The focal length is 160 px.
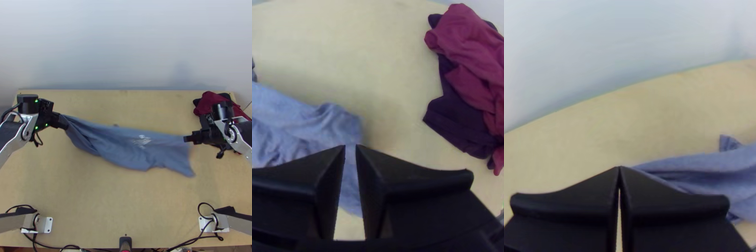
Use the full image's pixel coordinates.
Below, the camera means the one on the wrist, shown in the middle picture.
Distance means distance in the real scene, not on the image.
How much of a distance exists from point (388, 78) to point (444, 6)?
27.4cm

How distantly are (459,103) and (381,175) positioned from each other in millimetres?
239

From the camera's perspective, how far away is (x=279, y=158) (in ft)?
0.77

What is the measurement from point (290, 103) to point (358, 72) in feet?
0.44

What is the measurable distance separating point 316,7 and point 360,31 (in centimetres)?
14.9

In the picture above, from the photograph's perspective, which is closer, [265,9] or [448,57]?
[448,57]

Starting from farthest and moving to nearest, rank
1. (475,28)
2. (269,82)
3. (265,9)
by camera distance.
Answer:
(265,9)
(269,82)
(475,28)

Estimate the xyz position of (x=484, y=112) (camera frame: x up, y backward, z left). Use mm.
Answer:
(17, -227, -181)

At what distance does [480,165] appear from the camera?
0.854 ft

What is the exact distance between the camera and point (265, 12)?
29.4cm

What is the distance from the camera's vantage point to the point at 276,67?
0.897ft

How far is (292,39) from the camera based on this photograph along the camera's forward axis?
282 millimetres

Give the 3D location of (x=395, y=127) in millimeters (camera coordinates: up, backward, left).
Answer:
(-3, -265, -30)

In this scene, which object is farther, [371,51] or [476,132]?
[371,51]

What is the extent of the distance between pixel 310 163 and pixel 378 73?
0.24 m

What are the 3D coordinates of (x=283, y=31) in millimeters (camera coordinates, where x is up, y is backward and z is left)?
(225, -285, 219)

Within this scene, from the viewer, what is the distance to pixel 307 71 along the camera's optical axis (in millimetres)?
273

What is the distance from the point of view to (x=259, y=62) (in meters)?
0.27

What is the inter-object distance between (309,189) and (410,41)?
12.60 inches

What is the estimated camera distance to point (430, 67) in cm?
28.0

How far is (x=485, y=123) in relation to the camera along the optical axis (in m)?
0.23

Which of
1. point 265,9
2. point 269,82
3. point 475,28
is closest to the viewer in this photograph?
point 475,28

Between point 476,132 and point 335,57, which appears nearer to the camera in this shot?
point 476,132
